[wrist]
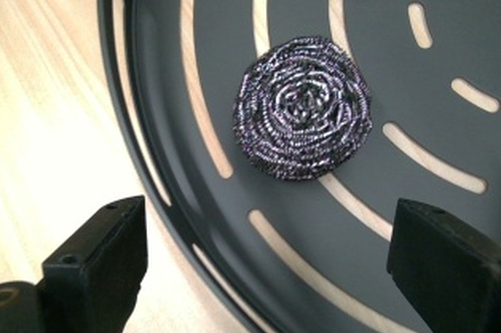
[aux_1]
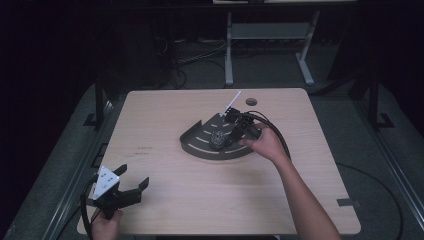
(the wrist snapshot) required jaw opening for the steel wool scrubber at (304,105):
5.7cm.
